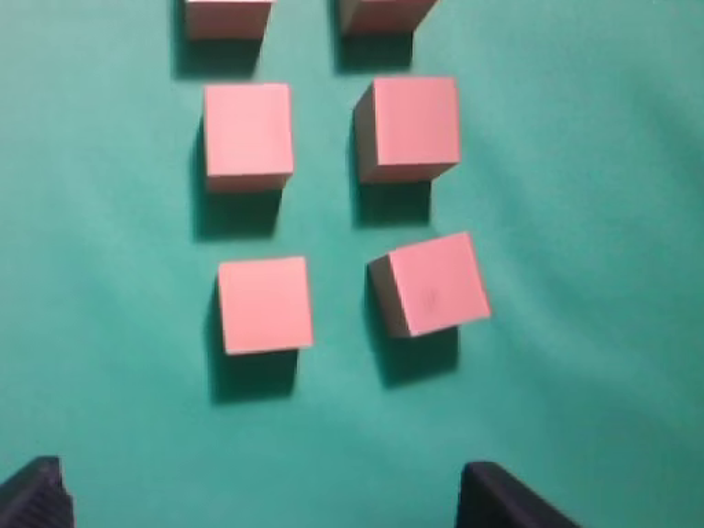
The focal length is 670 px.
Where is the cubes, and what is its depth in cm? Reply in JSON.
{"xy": [264, 304], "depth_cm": 22.9}
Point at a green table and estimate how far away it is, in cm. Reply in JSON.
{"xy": [3, 275], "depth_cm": 24.8}
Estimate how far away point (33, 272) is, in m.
0.249
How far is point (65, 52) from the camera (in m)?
0.255
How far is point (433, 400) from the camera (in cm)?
26.0
